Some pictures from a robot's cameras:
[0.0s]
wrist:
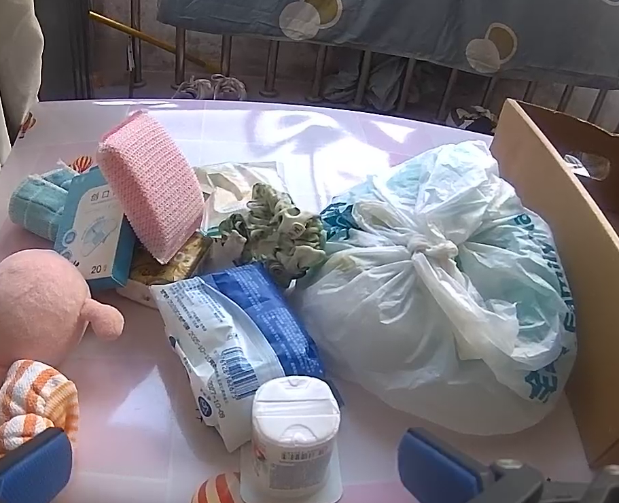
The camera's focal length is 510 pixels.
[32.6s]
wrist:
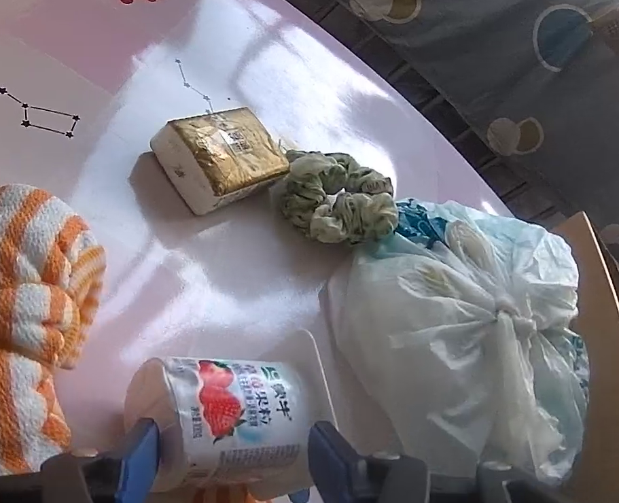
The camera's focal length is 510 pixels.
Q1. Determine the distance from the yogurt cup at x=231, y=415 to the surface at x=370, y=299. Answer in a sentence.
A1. The yogurt cup at x=231, y=415 and the surface at x=370, y=299 are 16.4 cm apart.

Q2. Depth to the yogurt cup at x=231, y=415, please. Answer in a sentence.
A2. The yogurt cup at x=231, y=415 sits 13.6 cm from the camera.

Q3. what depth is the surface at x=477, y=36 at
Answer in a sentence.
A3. The camera sees the surface at x=477, y=36 at a depth of 131.8 cm.

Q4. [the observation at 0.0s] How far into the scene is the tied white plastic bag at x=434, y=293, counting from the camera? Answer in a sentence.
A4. The camera is separated from the tied white plastic bag at x=434, y=293 by 31.9 cm.

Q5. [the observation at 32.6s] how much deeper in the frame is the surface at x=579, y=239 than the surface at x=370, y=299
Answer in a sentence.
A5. Along the optical axis, the surface at x=579, y=239 is offset behind the surface at x=370, y=299 by 18.9 cm.

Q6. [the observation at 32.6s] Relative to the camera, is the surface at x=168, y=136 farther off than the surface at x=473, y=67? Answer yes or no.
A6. no

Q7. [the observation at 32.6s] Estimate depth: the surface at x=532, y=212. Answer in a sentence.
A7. The camera sees the surface at x=532, y=212 at a depth of 171.3 cm.

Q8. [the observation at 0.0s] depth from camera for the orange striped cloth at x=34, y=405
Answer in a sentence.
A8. From the look of it, the orange striped cloth at x=34, y=405 is 23.8 cm from the camera.

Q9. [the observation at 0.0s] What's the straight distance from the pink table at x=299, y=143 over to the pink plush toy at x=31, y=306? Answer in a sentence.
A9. The Euclidean distance from the pink table at x=299, y=143 to the pink plush toy at x=31, y=306 measures 37.9 cm.

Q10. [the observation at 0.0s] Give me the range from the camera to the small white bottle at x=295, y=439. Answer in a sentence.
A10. The range from the camera to the small white bottle at x=295, y=439 is 23.8 cm.

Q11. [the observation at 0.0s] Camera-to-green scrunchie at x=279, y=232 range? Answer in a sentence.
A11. Looking through the camera, the green scrunchie at x=279, y=232 is about 37.4 cm away.

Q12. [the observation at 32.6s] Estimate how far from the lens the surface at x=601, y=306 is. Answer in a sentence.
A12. The surface at x=601, y=306 sits 40.9 cm from the camera.

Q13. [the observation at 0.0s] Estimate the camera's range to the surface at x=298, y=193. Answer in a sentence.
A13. The surface at x=298, y=193 has a depth from the camera of 51.3 cm.

